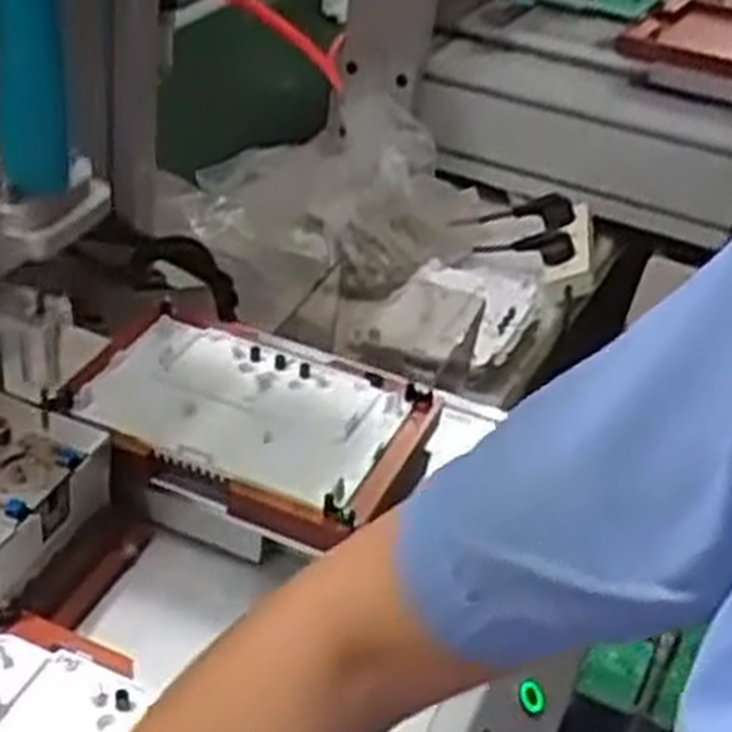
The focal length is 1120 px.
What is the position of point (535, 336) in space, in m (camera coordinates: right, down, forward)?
(0.166, -0.025, 1.172)

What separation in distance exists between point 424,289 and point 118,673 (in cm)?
70.0

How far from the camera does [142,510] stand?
26.63 inches

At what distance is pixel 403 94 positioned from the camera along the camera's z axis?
1305 millimetres

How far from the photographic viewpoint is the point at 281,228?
1.32 m

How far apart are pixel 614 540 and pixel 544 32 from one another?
1.15 metres

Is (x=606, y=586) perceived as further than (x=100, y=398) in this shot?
No

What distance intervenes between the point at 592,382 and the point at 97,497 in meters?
0.40

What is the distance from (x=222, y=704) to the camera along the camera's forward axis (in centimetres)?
38.5

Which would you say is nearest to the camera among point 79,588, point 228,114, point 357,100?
point 79,588

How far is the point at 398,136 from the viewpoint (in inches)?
50.52

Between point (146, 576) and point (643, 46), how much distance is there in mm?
917

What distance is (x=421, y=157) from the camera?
50.30 inches

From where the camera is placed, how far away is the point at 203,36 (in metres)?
1.33

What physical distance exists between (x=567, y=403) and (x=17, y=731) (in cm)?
29.9

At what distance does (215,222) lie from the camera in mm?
942

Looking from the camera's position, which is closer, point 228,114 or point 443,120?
point 443,120

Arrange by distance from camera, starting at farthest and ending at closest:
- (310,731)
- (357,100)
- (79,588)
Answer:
(357,100) > (79,588) > (310,731)

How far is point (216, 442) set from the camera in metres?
0.67

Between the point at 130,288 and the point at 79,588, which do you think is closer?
the point at 79,588

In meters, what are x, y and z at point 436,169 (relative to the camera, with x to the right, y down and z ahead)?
(0.071, -0.207, 1.286)

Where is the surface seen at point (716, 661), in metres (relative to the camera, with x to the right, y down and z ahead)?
(0.086, 0.074, 0.284)

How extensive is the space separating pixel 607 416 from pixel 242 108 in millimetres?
1291
